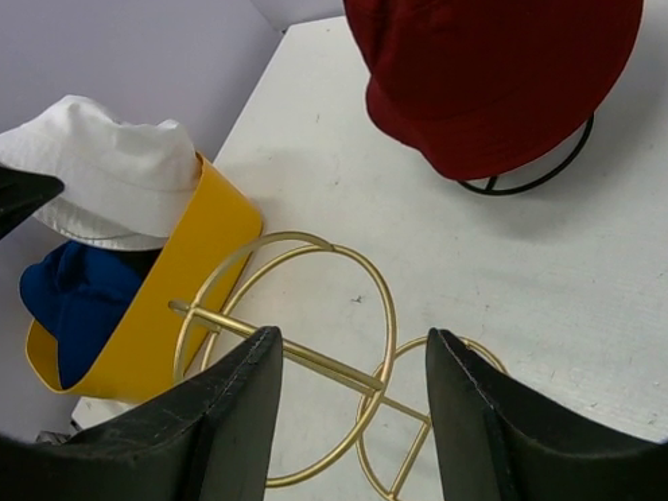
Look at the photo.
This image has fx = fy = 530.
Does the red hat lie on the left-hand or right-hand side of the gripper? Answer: right
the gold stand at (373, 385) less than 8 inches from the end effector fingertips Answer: yes
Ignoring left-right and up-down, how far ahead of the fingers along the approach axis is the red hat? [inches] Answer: 9.6
